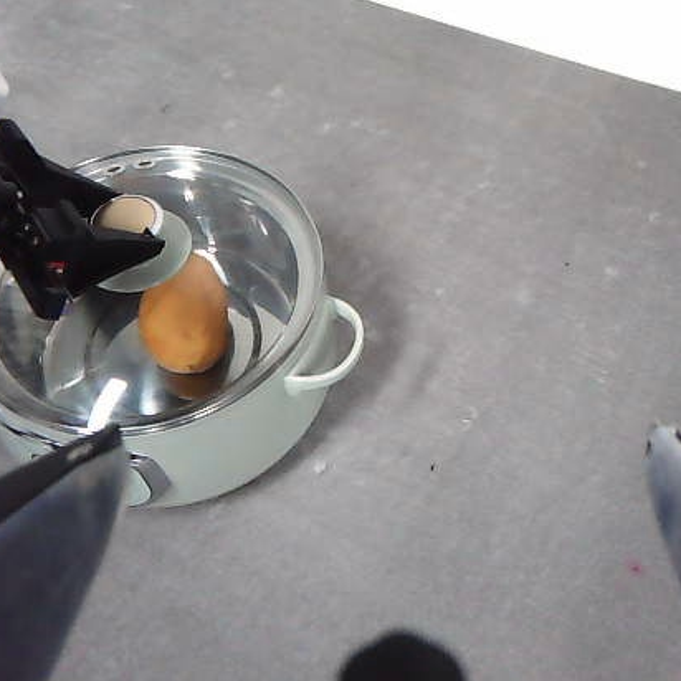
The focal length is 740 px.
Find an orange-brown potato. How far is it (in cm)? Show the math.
Pixel: (185, 318)
Edges: (150, 352), (225, 293)
Size in the image = √((225 - 150)² + (352 - 293)²) = 95 px
True size ≈ 6.7 cm
Depth = focal length · true size / size in the image = 740 · 6.7 / 95 = 52.2 cm
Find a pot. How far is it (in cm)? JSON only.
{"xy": [220, 450], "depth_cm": 48.0}
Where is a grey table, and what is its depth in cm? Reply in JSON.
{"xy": [592, 270], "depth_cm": 68.2}
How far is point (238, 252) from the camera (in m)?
0.58
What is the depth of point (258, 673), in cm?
48.6
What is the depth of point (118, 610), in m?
0.51
